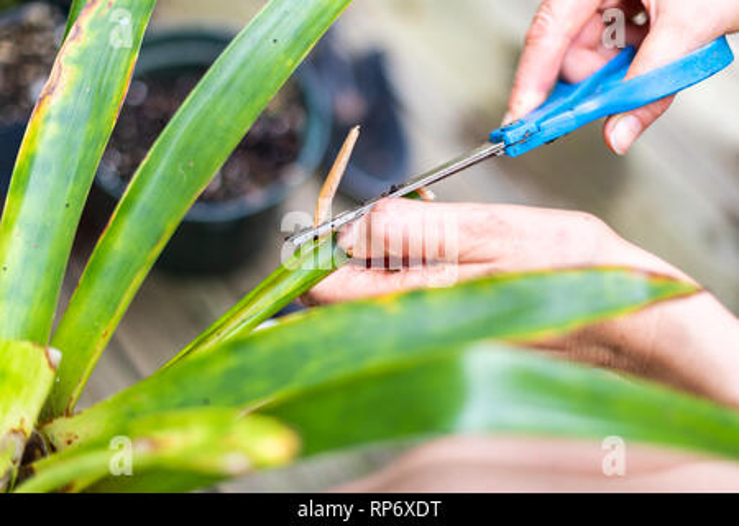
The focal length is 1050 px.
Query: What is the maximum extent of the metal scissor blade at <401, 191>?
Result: 10.0 cm.
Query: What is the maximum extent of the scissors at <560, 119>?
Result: 21.4 cm.
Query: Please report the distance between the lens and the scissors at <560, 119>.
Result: 46.1 cm.
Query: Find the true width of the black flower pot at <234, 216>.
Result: 14.6 cm.
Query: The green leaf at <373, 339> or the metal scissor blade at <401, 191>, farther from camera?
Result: The metal scissor blade.
